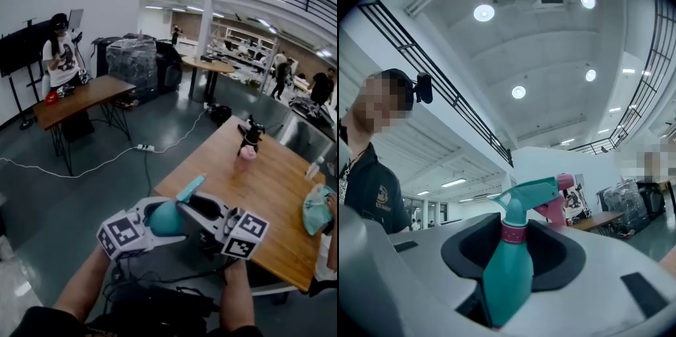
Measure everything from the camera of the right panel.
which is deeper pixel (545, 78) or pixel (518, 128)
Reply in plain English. I think pixel (518, 128).
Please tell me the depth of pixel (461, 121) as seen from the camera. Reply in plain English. Estimated at 1.59 meters.
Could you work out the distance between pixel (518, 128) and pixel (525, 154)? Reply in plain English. Estimated: 2.40 meters.
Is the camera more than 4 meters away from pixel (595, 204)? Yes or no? No.
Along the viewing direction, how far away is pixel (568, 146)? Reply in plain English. 6.54 meters, roughly.
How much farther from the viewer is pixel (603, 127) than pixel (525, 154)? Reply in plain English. Pixel (603, 127) sits 0.79 meters further back.
